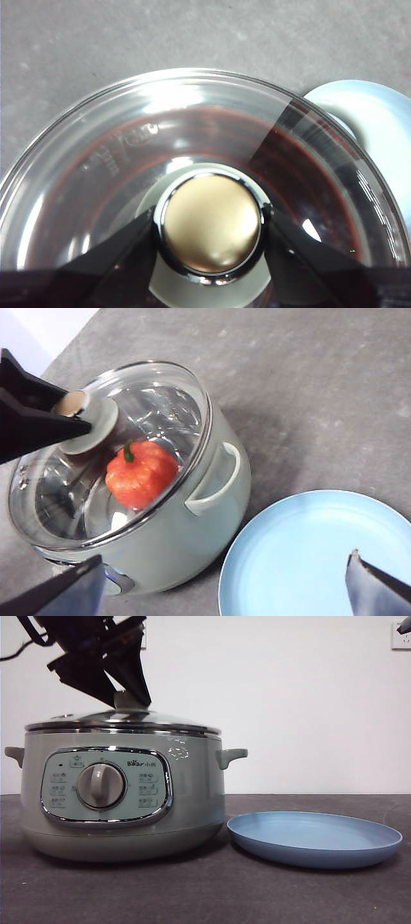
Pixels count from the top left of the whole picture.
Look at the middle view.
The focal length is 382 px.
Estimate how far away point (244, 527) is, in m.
0.413
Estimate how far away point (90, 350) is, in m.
0.825
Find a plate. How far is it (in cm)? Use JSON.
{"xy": [330, 585], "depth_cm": 36.9}
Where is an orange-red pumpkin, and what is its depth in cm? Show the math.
Position in the image: (141, 475)
Opposite edges: (115, 497), (163, 449)
Span in the image = √((163 − 115)² + (497 − 449)²) = 68 px
Real span ≈ 7.4 cm
Distance = focal length × real span ÷ span in the image = 382 × 7.4 ÷ 68 = 41.6 cm
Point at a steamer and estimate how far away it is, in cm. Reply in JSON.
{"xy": [203, 527], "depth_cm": 36.7}
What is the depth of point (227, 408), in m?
0.559
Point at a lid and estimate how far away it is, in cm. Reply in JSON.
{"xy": [161, 399], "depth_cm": 45.1}
